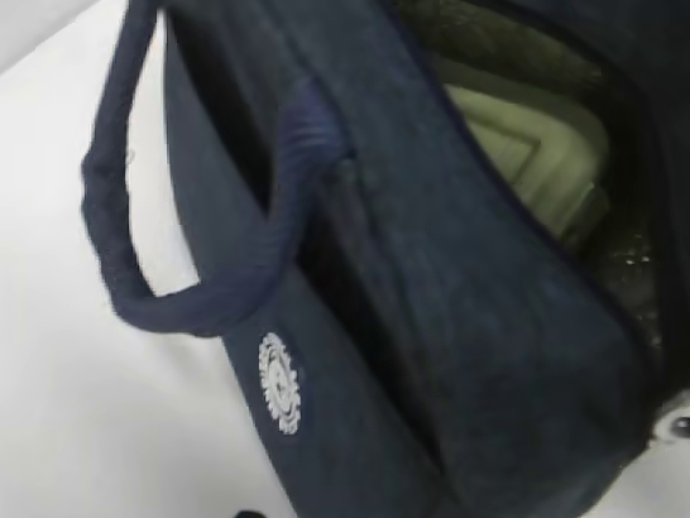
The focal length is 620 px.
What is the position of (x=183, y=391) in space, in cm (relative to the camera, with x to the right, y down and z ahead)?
(-5.7, 4.7, 22.6)

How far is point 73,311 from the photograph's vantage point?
24.0cm

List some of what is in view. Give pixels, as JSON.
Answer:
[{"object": "lunch bag", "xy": [460, 320]}, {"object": "lunch box", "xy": [525, 150]}]

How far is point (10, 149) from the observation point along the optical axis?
0.26 m

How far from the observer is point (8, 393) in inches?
9.23

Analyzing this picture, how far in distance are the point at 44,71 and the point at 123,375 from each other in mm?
141

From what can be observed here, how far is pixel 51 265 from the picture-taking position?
9.72 inches

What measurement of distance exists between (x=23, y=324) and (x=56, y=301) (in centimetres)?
1.4

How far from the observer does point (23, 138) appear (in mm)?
265

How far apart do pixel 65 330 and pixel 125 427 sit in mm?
45

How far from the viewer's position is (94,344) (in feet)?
0.77

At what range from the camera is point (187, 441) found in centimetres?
22.1

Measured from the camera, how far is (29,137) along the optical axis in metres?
0.27

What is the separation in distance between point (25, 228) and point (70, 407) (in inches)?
2.95

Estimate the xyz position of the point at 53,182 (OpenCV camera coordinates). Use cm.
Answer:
(-11.9, -3.1, 25.7)
